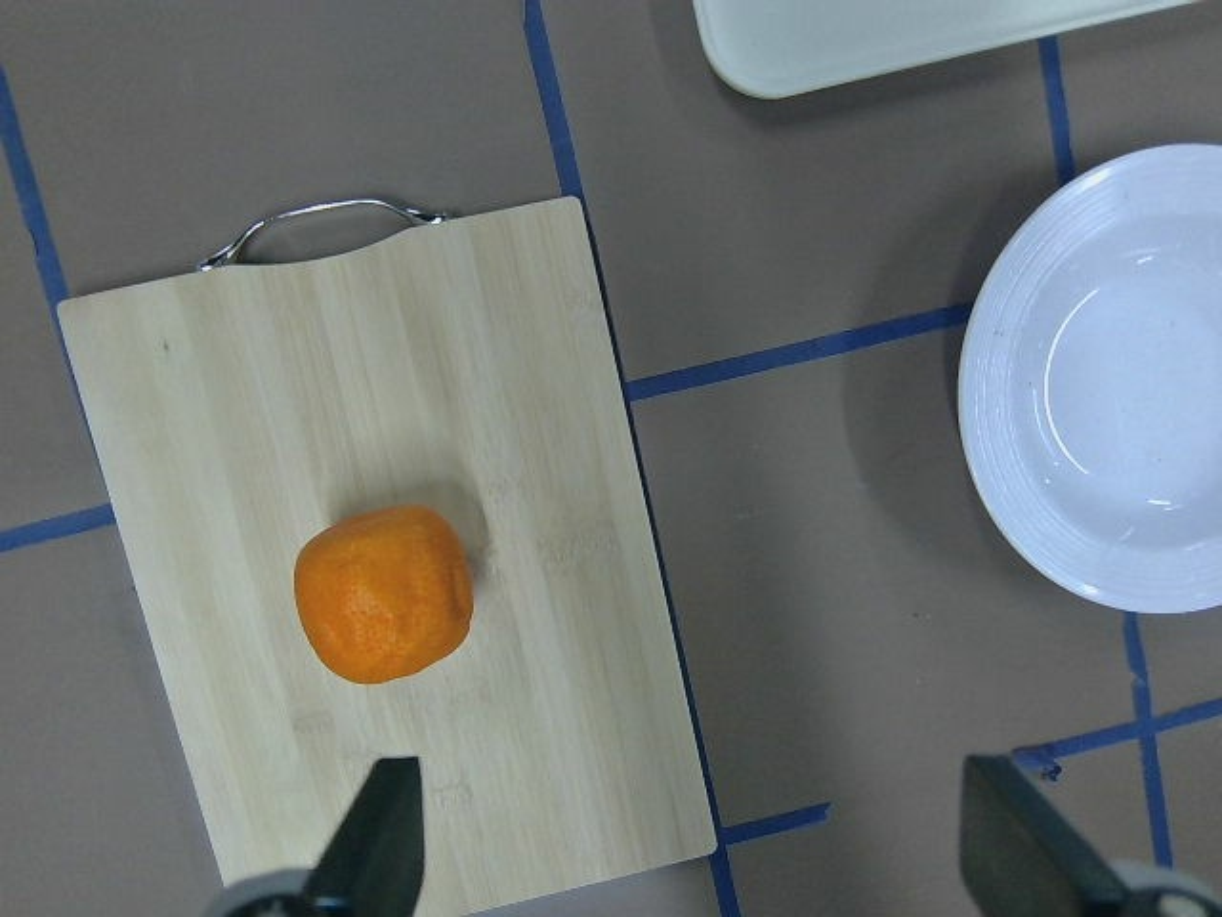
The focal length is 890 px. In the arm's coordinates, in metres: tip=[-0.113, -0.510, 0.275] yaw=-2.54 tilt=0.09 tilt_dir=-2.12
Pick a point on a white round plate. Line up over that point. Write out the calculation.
White round plate: pixel (1093, 344)
Where the gripper would land: (602, 537)
Error right in the picture ≈ 0.246 m
Error up in the picture ≈ 0.090 m
Picture right, in the arm's axes = (cos(yaw), sin(yaw)) = (cos(-2.54), sin(-2.54)) = (-0.824, -0.566)
Picture up, in the arm's axes = (-sin(yaw), cos(yaw)) = (0.566, -0.824)
Move = error right * picture right + error up * picture up = 0.246 * (-0.824, -0.566) + 0.090 * (0.566, -0.824) = (-0.152, -0.213) m
Target = tip + move = (-0.113, -0.510) + (-0.152, -0.213) = (-0.265, -0.723) m
Length of the move = sqrt((-0.152)^2 + (-0.213)^2) = 0.262 m
Lined up to begin with (within 0.02 m)? 0.262 >= 0.02, so no
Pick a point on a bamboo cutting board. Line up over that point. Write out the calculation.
Bamboo cutting board: pixel (430, 367)
Where the gripper would land: (602, 537)
Error right in the picture ≈ -0.079 m
Error up in the picture ≈ 0.083 m
Picture right, in the arm's axes = (cos(yaw), sin(yaw)) = (cos(-2.54), sin(-2.54)) = (-0.824, -0.566)
Picture up, in the arm's axes = (-sin(yaw), cos(yaw)) = (0.566, -0.824)
Move = error right * picture right + error up * picture up = -0.079 * (-0.824, -0.566) + 0.083 * (0.566, -0.824) = (0.112, -0.024) m
Target = tip + move = (-0.113, -0.510) + (0.112, -0.024) = (-0.001, -0.534) m
Length of the move = sqrt(0.112^2 + (-0.024)^2) = 0.115 m
Lined up to begin with (within 0.02 m)? 0.115 >= 0.02, so no
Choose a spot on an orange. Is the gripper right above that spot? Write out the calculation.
Orange: pixel (384, 577)
Where the gripper would land: (602, 537)
Error right in the picture ≈ -0.091 m
Error up in the picture ≈ -0.002 m
Picture right, in the arm's axes = (cos(yaw), sin(yaw)) = (cos(-2.54), sin(-2.54)) = (-0.824, -0.566)
Picture up, in the arm's axes = (-sin(yaw), cos(yaw)) = (0.566, -0.824)
Move = error right * picture right + error up * picture up = -0.091 * (-0.824, -0.566) + (-0.002) * (0.566, -0.824) = (0.074, 0.053) m
Target = tip + move = (-0.113, -0.510) + (0.074, 0.053) = (-0.039, -0.457) m
Length of the move = sqrt(0.074^2 + 0.053^2) = 0.091 m
Lined up (within 0.02 m)? 0.091 >= 0.02, so no
